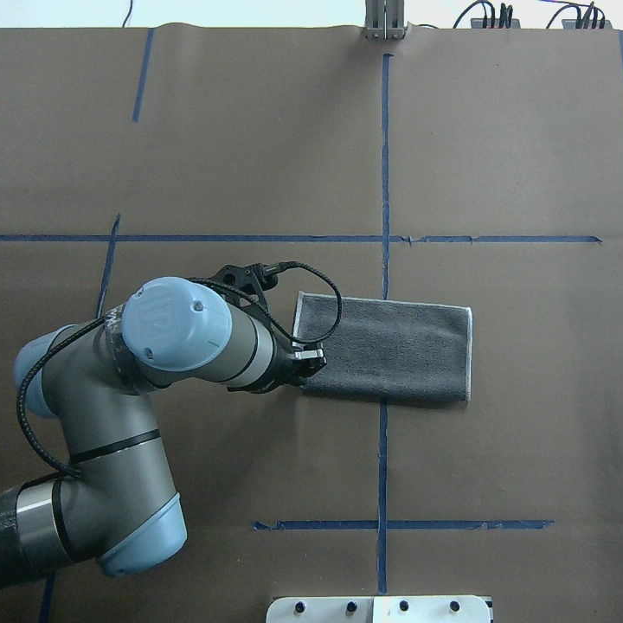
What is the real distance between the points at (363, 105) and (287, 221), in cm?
24.1
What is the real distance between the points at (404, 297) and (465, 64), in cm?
43.8
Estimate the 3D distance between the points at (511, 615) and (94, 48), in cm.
107.9
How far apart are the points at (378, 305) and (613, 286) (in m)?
0.34
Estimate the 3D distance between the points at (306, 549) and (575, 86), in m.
0.82
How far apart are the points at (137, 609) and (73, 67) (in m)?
0.84
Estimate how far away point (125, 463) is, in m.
0.52
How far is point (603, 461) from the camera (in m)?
0.79
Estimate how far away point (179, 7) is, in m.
1.19
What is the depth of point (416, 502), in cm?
76.4
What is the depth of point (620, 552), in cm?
74.6
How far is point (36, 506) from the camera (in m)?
0.50
